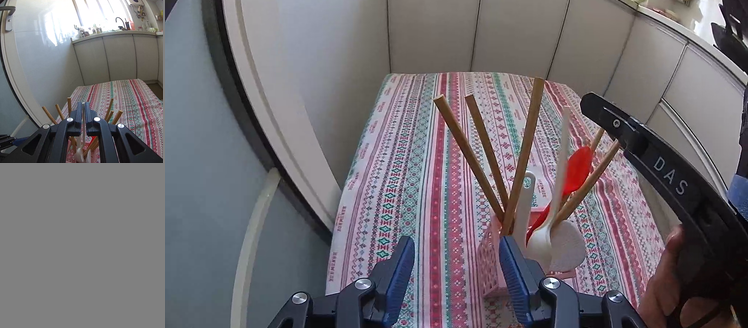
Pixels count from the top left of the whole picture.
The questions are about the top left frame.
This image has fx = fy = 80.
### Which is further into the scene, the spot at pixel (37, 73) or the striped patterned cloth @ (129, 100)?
spot at pixel (37, 73)

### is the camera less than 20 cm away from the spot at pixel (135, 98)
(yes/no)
No.

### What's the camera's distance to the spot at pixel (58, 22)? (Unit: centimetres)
68.1

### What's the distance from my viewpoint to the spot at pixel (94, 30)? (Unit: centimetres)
127.3

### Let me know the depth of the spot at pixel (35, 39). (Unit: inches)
17.0

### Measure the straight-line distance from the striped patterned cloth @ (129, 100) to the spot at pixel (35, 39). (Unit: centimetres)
74.1

